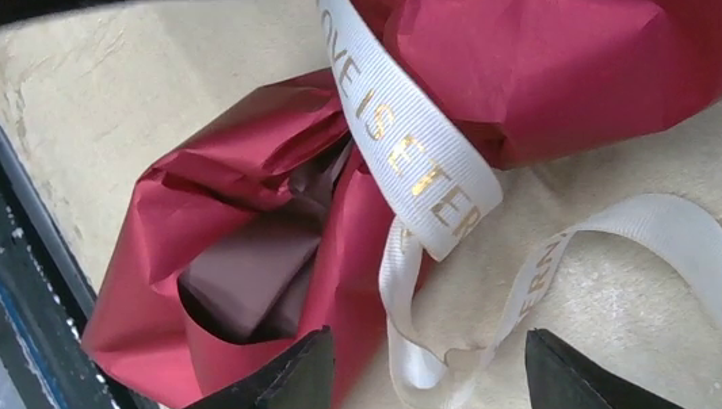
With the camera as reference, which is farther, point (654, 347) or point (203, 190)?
point (203, 190)

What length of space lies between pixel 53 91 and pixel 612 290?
1.043ft

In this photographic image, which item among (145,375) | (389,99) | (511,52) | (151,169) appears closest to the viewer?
(511,52)

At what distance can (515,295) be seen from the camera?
193 millimetres

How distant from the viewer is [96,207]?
0.351m

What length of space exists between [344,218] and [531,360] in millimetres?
68

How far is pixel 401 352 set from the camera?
0.176 metres

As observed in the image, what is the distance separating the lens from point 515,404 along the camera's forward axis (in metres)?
0.203

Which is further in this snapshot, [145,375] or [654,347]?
[145,375]

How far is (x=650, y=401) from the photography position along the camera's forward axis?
8.7 cm

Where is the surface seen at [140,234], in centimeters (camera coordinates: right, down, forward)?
(-7.0, 1.0, 20.0)

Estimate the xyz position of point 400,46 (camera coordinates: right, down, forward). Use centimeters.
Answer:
(1.0, -3.8, 14.0)

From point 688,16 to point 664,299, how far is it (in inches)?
3.63

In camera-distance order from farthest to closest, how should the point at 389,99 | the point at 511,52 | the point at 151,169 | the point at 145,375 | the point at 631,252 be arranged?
the point at 145,375 > the point at 151,169 > the point at 631,252 > the point at 389,99 > the point at 511,52

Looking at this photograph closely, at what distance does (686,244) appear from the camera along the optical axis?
155 mm

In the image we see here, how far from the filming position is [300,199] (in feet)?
0.639

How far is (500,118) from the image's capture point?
13.2cm

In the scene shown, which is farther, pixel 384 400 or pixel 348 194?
pixel 384 400

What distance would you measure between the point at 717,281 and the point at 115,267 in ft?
0.638

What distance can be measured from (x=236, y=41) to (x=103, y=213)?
15.1 centimetres

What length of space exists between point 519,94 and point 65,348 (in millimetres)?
380

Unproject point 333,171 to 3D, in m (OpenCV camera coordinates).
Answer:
(-0.007, -0.010, 0.177)

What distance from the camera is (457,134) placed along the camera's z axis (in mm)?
138
